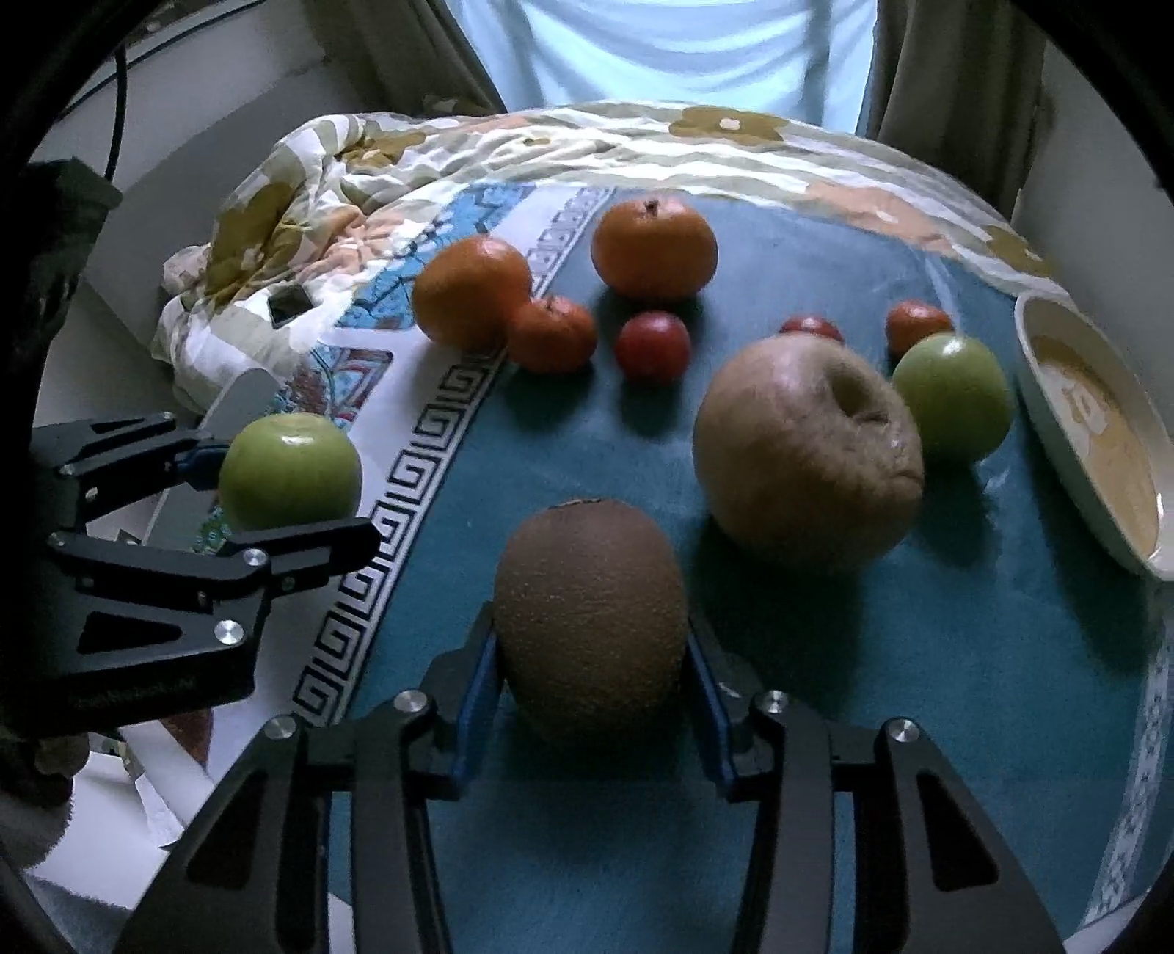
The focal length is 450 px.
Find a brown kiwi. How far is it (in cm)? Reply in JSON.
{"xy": [588, 588], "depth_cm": 9.0}
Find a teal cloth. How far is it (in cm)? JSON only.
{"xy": [955, 643], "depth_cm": 11.4}
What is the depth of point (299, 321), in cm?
54.9
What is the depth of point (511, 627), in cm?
9.4
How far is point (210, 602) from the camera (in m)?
0.076
